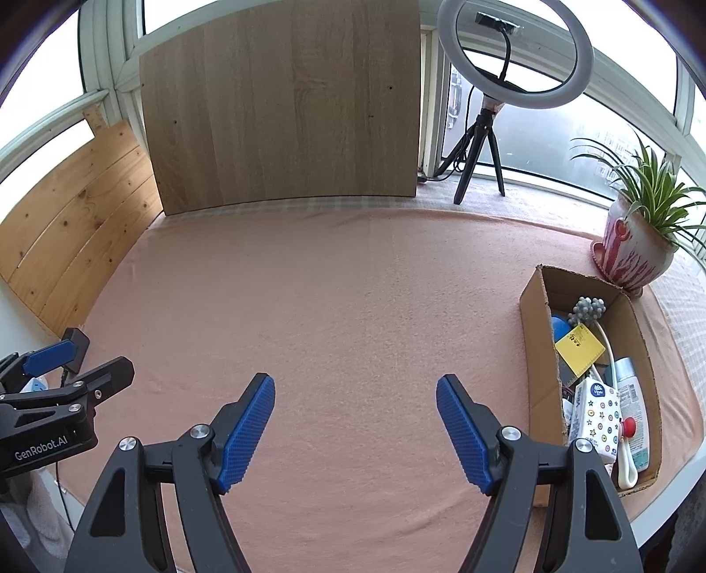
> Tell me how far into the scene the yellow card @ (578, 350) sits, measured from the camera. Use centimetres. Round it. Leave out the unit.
23
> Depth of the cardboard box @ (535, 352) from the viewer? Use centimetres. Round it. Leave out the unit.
23
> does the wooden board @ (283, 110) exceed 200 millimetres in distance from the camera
Yes.
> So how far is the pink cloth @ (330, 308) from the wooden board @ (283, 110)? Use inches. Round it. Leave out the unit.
14
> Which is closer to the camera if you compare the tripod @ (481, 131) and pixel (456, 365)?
pixel (456, 365)
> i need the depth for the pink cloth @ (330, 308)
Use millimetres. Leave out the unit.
313
